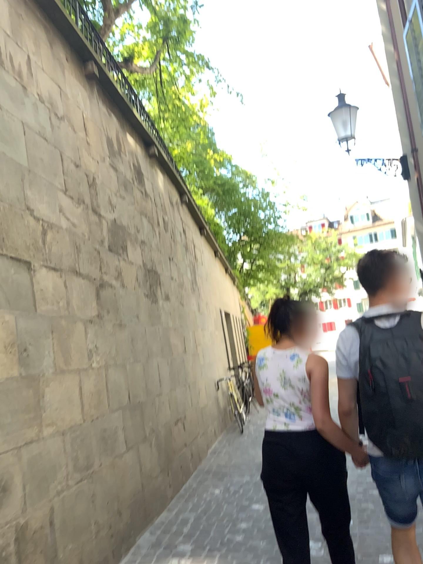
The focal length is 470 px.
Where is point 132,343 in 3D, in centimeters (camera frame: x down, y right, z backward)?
(58, -73, -432)

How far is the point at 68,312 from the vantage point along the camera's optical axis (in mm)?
3219

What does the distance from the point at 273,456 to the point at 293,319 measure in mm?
646

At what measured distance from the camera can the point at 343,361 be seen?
2.01 meters

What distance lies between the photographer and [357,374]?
1.97m

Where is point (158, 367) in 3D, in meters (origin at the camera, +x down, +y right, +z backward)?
(0.91, -0.56, -4.95)

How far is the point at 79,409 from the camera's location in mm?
3154

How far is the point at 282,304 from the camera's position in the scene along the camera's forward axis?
237 cm

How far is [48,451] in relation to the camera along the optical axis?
8.86 ft

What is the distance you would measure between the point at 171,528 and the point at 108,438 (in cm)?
103

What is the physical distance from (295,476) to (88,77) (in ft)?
13.5

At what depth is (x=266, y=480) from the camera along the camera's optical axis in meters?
2.22

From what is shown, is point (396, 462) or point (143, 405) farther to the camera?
point (143, 405)

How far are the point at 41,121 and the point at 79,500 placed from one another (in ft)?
8.37

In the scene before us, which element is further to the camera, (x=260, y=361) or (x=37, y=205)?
(x=37, y=205)

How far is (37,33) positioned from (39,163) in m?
1.20

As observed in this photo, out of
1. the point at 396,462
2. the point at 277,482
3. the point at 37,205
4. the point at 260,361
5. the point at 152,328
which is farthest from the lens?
the point at 152,328

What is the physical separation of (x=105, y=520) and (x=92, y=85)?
3.89 m

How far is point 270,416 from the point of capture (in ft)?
7.51

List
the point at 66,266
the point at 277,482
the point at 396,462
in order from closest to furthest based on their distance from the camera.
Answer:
the point at 396,462 → the point at 277,482 → the point at 66,266

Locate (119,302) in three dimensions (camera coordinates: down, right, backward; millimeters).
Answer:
(190, -826, -4195)

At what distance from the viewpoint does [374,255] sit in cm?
206
